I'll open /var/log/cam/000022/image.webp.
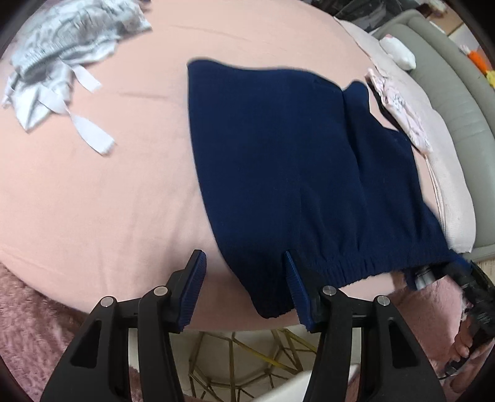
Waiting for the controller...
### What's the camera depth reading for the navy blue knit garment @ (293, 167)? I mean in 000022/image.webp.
The camera is 13.7 cm from the navy blue knit garment @ (293, 167).

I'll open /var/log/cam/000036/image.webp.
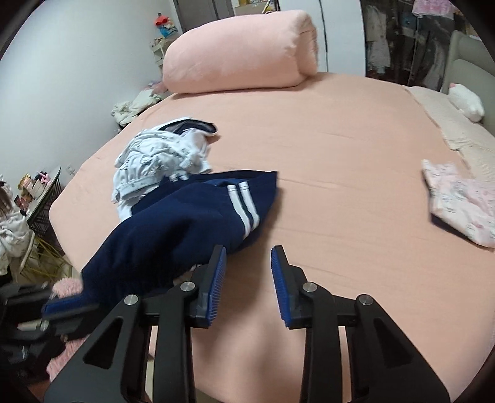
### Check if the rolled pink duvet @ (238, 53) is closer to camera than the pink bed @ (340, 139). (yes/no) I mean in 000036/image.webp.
no

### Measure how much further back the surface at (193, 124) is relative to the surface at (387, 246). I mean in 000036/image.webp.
Approximately 23.3 cm.

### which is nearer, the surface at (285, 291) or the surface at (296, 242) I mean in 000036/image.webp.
The surface at (285, 291) is closer to the camera.

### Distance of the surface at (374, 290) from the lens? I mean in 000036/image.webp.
Roughly 18.8 cm.

